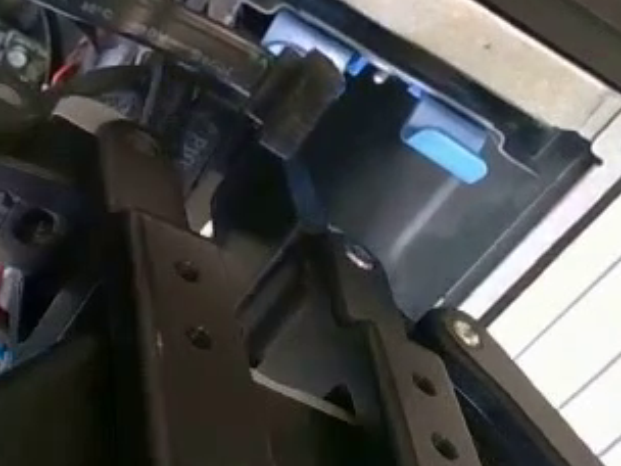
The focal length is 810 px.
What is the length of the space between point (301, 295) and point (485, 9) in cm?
5.4

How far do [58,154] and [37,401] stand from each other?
4.5 centimetres

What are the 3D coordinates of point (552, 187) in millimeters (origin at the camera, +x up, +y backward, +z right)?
(9, -157, 44)

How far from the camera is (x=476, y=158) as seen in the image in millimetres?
154

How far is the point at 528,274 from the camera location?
163 millimetres

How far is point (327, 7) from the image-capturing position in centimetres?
14.3

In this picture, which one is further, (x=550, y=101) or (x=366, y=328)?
(x=550, y=101)

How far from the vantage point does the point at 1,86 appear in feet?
0.351

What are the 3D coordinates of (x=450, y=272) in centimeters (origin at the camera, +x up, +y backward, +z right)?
(-0.8, -17.7, 2.9)

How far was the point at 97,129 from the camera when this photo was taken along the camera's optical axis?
0.375 feet

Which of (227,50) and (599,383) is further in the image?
(599,383)

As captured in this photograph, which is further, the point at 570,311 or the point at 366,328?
the point at 570,311

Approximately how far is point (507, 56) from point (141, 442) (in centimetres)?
9.2

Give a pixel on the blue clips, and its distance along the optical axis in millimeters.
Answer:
(440,133), 151 millimeters

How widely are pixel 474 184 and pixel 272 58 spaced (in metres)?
0.080

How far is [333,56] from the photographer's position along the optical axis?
0.150m

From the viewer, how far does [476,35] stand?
0.133m

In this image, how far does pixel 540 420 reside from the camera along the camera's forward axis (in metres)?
0.116
